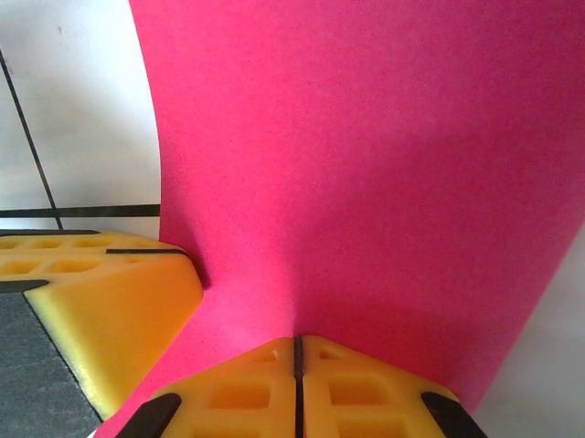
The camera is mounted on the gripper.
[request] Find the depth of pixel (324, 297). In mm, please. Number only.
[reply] 83
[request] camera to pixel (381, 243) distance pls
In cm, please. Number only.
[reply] 7.2
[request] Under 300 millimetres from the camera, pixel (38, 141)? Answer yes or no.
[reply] Yes
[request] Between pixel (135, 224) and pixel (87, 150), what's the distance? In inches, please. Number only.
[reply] 1.2
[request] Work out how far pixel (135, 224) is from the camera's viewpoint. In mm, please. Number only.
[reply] 119
